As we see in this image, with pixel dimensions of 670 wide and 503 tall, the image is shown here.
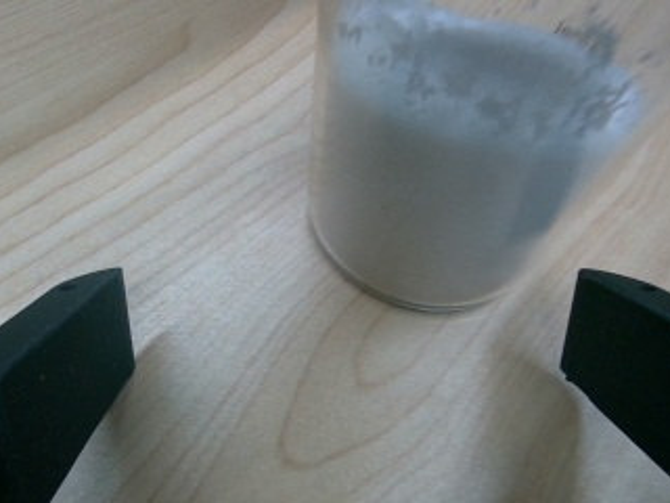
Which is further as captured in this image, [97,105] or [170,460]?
[97,105]

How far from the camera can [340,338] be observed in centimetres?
11.6

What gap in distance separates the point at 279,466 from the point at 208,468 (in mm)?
16

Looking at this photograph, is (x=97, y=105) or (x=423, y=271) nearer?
(x=423, y=271)

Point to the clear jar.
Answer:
[459,166]

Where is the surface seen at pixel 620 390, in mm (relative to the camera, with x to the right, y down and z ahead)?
(49, 24, 82)

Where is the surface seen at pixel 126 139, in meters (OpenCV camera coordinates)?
(-0.068, -0.037, 0.144)

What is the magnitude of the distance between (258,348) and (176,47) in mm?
125

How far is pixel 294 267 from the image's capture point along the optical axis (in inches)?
4.96

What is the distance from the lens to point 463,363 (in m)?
0.116

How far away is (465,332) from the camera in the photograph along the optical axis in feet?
0.397

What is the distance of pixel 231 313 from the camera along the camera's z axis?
117mm

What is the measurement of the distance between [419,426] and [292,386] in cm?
3.1

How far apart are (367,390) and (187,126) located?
103 mm

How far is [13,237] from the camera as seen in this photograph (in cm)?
12.2

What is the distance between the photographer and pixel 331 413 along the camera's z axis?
107 millimetres

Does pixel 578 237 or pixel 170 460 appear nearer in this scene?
pixel 170 460

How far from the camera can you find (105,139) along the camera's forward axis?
144 mm
